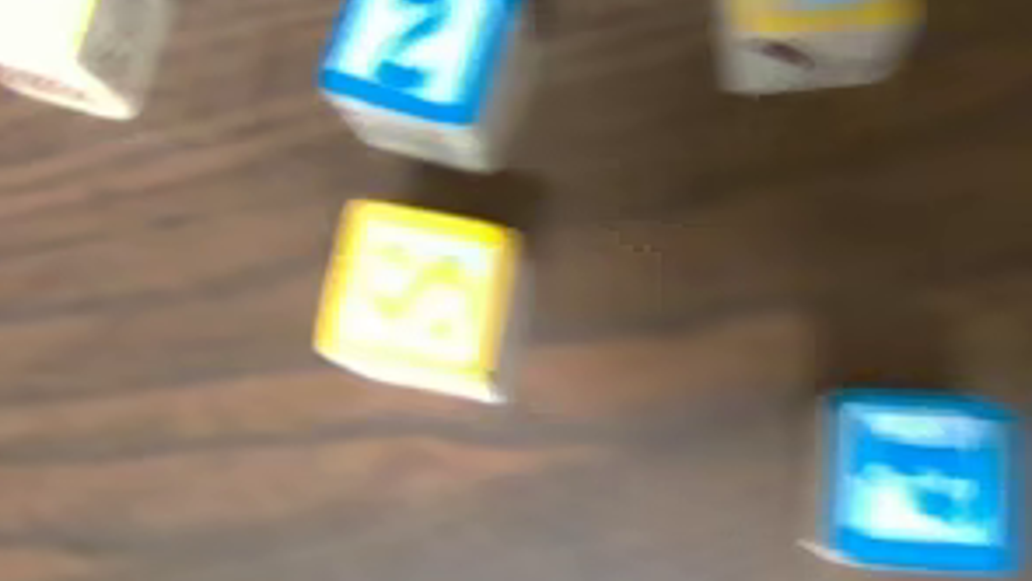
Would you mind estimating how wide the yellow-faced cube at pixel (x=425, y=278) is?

3.6 cm

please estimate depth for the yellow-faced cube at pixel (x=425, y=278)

20.6 cm

